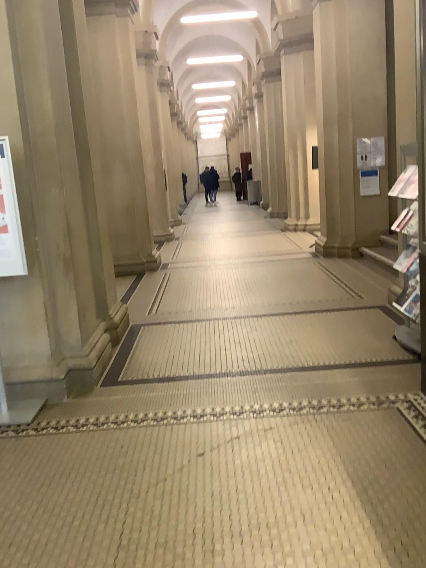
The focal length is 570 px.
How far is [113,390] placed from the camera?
420 cm

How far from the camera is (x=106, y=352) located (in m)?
4.63

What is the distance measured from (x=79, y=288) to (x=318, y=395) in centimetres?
195

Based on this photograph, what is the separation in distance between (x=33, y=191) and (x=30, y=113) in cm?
53

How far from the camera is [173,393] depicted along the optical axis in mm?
4047

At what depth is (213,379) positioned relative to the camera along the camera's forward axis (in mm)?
4289

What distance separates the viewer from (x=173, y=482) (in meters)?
2.88

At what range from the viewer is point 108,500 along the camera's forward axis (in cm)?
275

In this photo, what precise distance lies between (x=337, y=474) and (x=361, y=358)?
1.72 metres

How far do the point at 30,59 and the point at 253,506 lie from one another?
3173 millimetres

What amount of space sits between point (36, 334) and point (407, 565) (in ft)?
9.40

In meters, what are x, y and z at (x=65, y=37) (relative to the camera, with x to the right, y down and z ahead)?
(-1.09, -1.82, 4.17)

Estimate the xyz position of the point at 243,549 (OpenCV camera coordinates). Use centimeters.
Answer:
(12, 107, 233)

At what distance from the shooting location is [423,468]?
2815 mm

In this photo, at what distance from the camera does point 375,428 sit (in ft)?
10.8

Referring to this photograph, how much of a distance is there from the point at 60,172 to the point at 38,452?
1927 mm

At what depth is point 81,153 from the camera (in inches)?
170

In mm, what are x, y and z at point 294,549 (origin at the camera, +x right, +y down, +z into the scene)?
(324, 1055, 2298)
